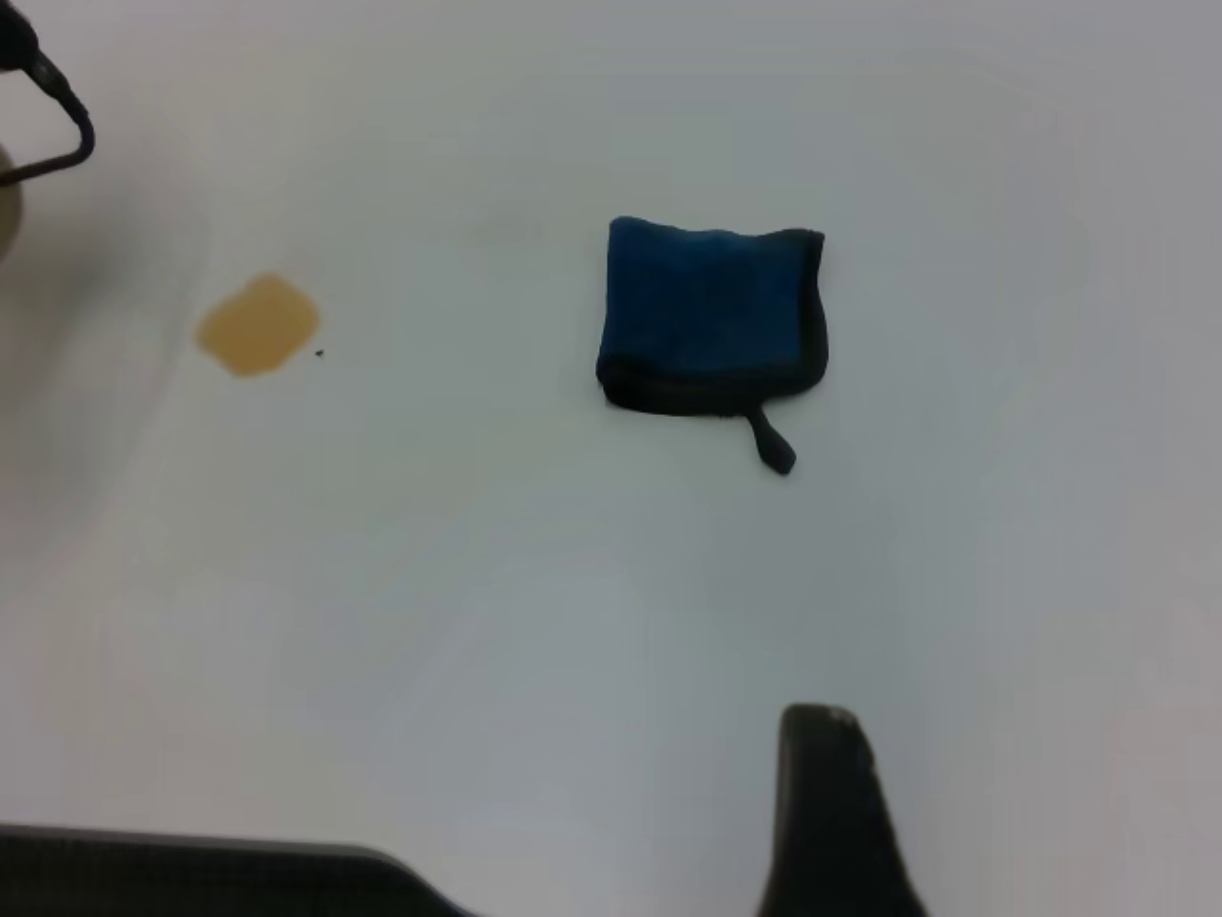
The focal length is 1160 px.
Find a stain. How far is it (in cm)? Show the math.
Position in the image: (258, 321)
Edge pixels: (218, 360), (307, 294)
Span in pixels = sqrt((307 - 218)^2 + (360 - 294)^2) = 111 px
True span: about 5.8 cm
Depth = focal length * true span / span in pixels = 1160 * 5.8 / 111 = 60.6 cm
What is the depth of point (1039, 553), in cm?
51.0
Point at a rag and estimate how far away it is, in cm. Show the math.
Position in the image: (709, 314)
Edge pixels: (603, 334), (827, 355)
Span in pixels = sqrt((827 - 603)^2 + (355 - 334)^2) = 225 px
True span: about 11.0 cm
Depth = focal length * true span / span in pixels = 1160 * 11.0 / 225 = 56.7 cm
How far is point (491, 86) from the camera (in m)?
0.705
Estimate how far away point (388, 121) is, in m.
0.690
